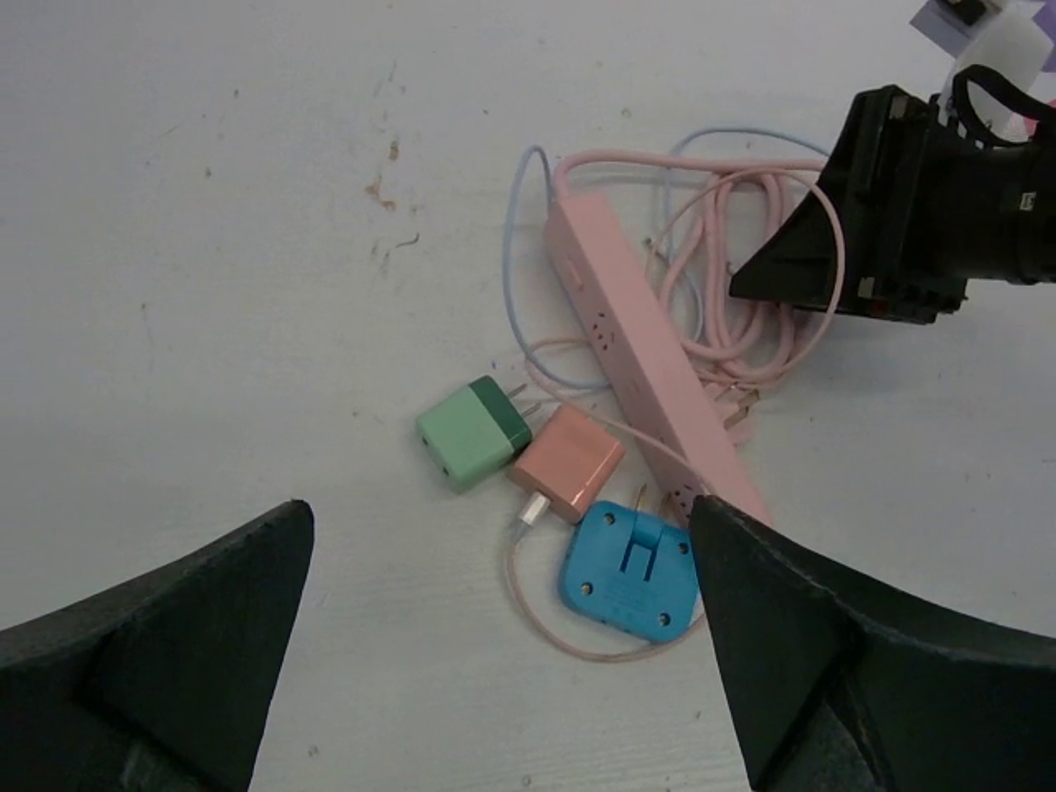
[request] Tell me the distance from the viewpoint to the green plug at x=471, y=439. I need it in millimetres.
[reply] I'd estimate 308 millimetres.
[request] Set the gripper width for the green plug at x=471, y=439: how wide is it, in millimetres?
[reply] It's about 46 millimetres across.
